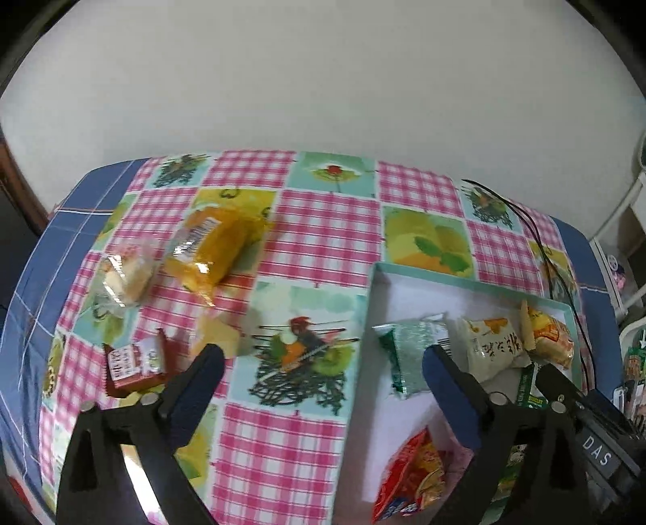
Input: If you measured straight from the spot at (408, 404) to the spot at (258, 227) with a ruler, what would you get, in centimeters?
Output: 21.9 centimeters
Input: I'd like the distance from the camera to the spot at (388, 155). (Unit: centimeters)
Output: 33.2 centimeters
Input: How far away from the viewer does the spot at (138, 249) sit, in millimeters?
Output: 197 millimeters
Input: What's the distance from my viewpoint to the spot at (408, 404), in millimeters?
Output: 180 millimeters
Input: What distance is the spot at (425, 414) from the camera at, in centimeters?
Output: 17.5 centimeters
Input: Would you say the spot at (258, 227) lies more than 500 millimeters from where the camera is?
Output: No
